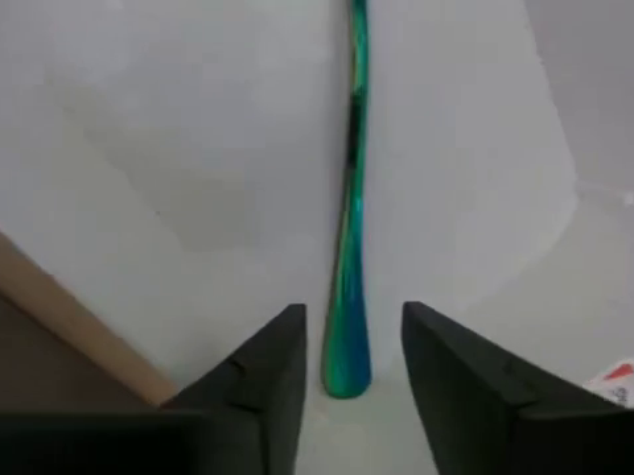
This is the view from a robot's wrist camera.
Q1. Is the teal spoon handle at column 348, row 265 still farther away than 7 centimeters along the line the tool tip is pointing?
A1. No

